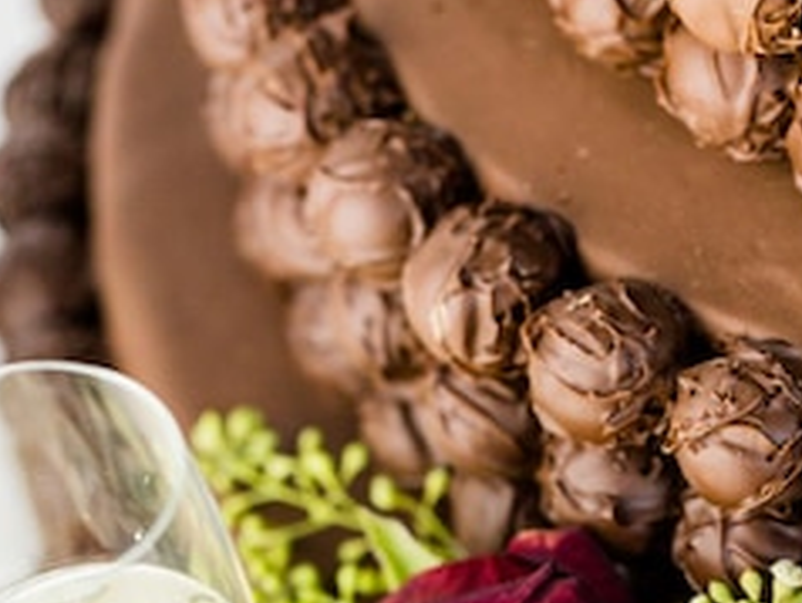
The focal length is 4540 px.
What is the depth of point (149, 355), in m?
0.810
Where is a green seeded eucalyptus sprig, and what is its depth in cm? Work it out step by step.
Position in the image: (318, 523)
Endpoints: (193, 432), (395, 587)
Apparent size = √((395 - 193)² + (587 - 432)²) = 255 px
True size ≈ 4.3 cm
Distance from the camera = focal length × true size / apparent size = 4540 × 4.3 / 255 = 76.6 cm
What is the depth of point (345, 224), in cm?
74.3
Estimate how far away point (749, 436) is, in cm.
69.1
